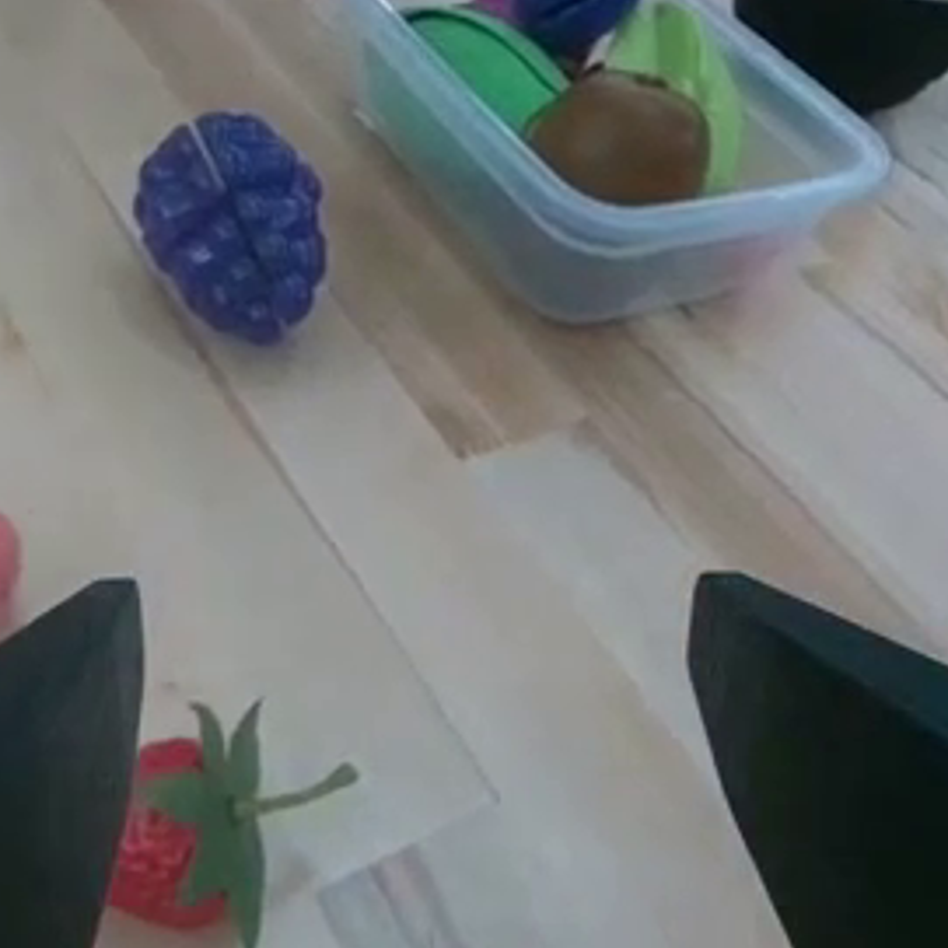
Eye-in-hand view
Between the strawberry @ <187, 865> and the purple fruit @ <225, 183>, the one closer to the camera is the strawberry.
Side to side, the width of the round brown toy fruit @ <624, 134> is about 46 mm.
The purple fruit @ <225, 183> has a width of 57 mm.
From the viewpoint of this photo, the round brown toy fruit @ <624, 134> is 299 mm away.
